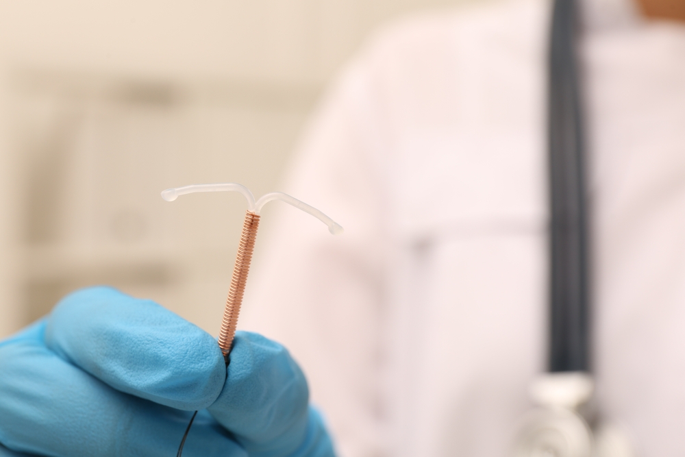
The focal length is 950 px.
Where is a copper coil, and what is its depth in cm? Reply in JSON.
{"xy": [238, 282], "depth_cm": 15.6}
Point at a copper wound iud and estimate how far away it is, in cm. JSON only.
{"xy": [245, 246], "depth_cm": 15.5}
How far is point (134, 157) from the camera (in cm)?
20.6
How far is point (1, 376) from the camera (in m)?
0.179
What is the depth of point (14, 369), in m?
0.179
